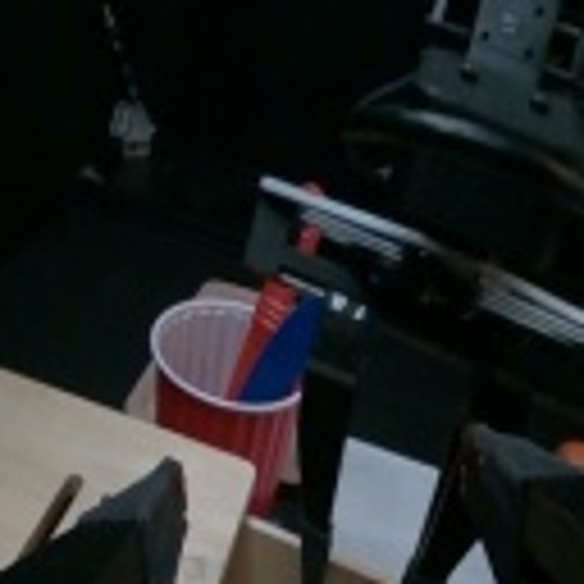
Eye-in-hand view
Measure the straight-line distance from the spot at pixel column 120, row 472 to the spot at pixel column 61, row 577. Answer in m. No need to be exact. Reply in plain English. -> The distance from the spot at pixel column 120, row 472 to the spot at pixel column 61, row 577 is 0.20 meters.
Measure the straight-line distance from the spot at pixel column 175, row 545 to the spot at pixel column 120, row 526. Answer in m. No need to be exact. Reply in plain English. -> The distance from the spot at pixel column 175, row 545 to the spot at pixel column 120, row 526 is 0.03 meters.
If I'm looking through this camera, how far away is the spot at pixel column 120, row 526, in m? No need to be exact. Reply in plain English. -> The distance between the lens and the spot at pixel column 120, row 526 is 0.11 meters.
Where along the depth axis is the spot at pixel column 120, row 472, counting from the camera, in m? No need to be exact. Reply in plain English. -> In camera coordinates, the spot at pixel column 120, row 472 has a depth of 0.29 meters.
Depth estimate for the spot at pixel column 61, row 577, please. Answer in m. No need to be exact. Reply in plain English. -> The camera sees the spot at pixel column 61, row 577 at a depth of 0.10 meters.
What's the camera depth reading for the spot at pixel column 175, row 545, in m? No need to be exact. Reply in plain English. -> The distance from the camera to the spot at pixel column 175, row 545 is 0.14 meters.
